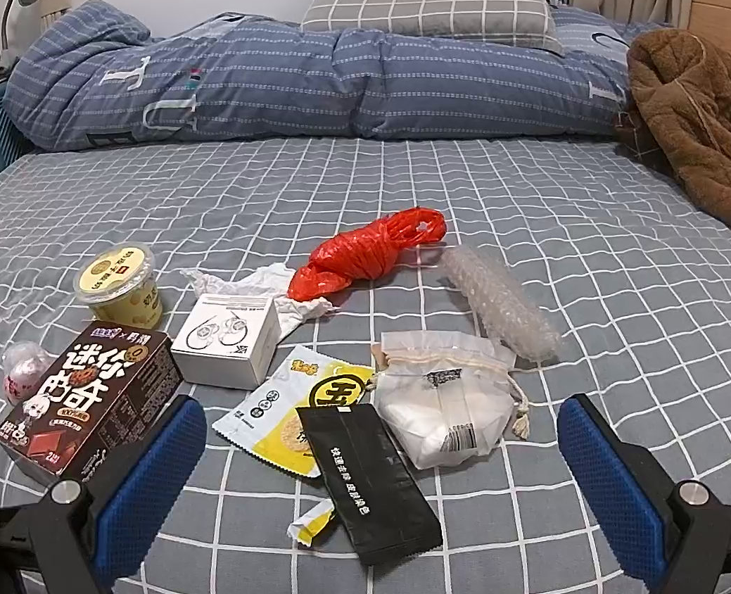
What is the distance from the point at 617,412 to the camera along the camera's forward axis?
296 millimetres

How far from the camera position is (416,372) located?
0.314 metres

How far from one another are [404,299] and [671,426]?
0.272m

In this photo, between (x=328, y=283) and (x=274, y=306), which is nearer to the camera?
(x=274, y=306)

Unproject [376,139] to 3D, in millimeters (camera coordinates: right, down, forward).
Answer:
(22, -325, 857)

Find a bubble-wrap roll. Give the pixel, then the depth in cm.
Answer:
(499, 305), 35.9 cm

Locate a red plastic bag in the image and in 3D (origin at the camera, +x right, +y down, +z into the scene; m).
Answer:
[369,256], at (0.004, -0.038, 0.411)

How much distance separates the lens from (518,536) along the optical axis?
23.1 centimetres

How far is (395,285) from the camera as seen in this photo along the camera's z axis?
43.5 cm

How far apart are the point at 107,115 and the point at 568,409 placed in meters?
1.108

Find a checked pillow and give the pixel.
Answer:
(433, 3)

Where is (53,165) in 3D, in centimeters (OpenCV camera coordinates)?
(-80.3, -32.5, 86.1)

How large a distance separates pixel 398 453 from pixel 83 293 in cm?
30.8

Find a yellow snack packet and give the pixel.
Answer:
(299,411)

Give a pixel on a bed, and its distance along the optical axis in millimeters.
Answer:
(623, 316), 381 millimeters

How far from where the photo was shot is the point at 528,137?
0.877m

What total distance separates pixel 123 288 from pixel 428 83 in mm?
686

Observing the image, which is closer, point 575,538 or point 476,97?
point 575,538

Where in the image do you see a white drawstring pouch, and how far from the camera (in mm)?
[443, 400], 284 mm

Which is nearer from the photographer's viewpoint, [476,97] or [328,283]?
[328,283]

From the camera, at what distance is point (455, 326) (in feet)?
1.279

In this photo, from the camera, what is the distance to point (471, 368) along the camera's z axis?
30.7cm

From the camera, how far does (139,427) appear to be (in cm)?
28.5
